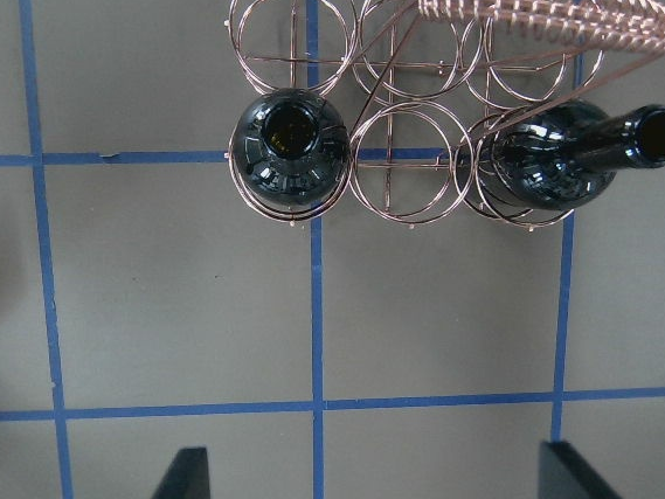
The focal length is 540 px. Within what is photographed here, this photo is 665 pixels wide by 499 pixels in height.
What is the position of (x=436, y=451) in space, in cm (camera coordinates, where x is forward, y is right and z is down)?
(54.0, 10.4, 20.3)

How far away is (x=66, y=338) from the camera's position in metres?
0.502

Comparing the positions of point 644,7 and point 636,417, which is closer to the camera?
point 644,7

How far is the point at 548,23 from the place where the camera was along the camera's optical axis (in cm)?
17.0

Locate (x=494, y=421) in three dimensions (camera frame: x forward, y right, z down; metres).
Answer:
(0.538, 0.162, 0.172)

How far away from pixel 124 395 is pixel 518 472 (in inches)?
15.70

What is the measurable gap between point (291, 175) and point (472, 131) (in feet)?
0.815

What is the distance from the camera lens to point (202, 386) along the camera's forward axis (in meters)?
0.516

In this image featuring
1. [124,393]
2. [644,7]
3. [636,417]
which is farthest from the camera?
[636,417]

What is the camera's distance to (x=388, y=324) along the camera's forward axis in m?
0.517

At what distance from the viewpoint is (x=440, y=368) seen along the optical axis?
52.7 centimetres

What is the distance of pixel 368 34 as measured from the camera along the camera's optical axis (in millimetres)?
478

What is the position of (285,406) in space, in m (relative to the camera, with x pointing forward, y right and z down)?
(0.523, -0.045, 0.152)

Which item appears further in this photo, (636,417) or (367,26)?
(636,417)

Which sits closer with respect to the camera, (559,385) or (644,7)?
(644,7)

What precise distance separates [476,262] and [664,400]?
0.248 metres

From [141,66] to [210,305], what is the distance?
22.1 cm

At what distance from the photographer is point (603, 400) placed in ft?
1.775

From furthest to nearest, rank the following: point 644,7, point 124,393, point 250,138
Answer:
point 124,393 → point 250,138 → point 644,7

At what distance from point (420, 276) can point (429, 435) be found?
0.532ft

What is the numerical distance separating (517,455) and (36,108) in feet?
1.835

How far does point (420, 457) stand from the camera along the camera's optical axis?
540 millimetres

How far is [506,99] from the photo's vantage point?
0.491 metres
